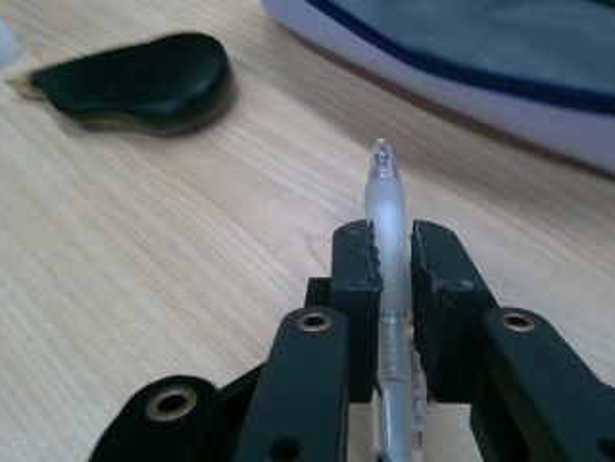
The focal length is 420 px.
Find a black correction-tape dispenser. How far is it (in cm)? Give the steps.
Pixel: (152, 87)
Opposite edges: (61, 113), (231, 70)
Apparent size = sqrt((231 - 61)**2 + (113 - 70)**2) = 175 px
Physical size ~ 6.8 cm
Depth = focal length * physical size / apparent size = 420 * 6.8 / 175 = 16.3 cm
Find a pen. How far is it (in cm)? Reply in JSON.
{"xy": [383, 199], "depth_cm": 10.7}
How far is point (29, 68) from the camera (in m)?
0.201
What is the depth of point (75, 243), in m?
0.147
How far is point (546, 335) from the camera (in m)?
0.066
